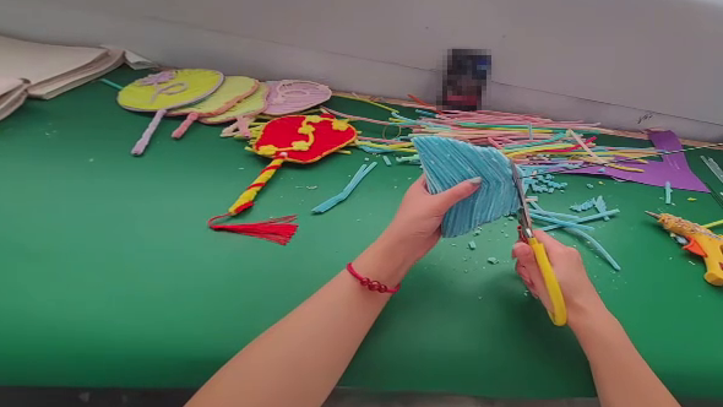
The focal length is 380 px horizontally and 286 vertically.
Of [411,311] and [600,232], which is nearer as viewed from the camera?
[411,311]

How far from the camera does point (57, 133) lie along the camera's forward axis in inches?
26.05

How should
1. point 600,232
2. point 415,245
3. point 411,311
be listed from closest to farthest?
point 415,245 → point 411,311 → point 600,232

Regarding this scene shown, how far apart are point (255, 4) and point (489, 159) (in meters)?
0.550

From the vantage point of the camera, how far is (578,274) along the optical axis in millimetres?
350

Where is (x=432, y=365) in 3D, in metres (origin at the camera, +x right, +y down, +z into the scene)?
(0.075, 0.209, 0.429)

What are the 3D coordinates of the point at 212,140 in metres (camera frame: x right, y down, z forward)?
(-0.212, -0.128, 0.645)

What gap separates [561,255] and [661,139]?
573mm

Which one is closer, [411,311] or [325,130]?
[411,311]

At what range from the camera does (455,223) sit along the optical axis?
38.7 cm

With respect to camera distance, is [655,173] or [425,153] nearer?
[425,153]

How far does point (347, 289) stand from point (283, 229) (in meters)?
0.169

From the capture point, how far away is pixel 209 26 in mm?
685

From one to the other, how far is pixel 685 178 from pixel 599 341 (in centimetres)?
50.3

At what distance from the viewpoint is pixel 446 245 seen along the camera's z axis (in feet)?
1.590

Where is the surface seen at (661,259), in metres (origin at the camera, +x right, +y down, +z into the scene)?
(0.391, 0.110, 0.455)

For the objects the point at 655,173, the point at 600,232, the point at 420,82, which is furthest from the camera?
the point at 420,82

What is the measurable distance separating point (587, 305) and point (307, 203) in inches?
14.11

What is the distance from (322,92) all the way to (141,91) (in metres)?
0.273

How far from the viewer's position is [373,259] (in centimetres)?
37.6

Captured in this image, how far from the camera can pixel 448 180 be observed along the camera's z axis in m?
0.378

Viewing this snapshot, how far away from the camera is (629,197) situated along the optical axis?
1.778ft

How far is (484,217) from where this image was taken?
36.9cm
